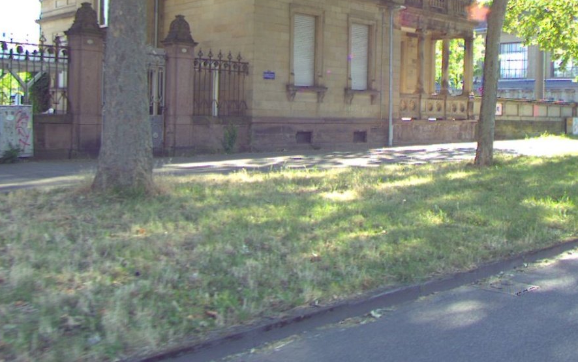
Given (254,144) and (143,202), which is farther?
(254,144)

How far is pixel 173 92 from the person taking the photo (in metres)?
15.8

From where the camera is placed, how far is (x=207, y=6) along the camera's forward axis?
18.8 m

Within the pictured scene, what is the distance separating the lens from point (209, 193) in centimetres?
900

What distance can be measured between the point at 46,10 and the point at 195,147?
14.3m

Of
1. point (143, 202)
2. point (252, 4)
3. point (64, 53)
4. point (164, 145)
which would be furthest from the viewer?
point (252, 4)

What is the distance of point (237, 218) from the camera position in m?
7.51

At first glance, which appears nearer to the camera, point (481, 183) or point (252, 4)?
point (481, 183)

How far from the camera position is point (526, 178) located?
13.0 metres

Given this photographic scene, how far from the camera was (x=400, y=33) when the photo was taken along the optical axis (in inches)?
1000

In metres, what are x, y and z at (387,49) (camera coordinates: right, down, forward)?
(3.29, -4.24, 21.64)

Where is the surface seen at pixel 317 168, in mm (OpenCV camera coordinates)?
(537, -236, 12514)

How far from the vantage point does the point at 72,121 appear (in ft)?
45.8

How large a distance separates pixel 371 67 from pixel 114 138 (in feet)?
46.2

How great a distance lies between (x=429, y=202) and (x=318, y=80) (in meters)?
10.4

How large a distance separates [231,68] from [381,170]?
6.82 m

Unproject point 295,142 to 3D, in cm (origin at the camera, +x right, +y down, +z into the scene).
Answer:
(18, -109, 1887)

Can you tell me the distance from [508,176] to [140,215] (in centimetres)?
857

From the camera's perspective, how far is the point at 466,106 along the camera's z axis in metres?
25.8

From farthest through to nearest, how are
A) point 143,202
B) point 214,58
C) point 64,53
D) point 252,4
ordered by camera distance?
point 214,58, point 252,4, point 64,53, point 143,202

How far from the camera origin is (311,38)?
19.2 meters

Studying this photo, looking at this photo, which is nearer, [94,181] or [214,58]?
[94,181]

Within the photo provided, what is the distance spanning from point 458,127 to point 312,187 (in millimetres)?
16354
